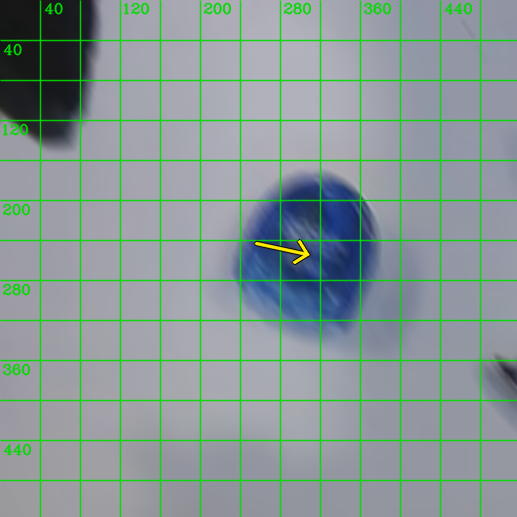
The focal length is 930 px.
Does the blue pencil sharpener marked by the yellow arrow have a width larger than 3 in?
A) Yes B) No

B

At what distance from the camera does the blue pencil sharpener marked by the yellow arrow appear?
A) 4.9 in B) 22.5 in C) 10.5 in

C

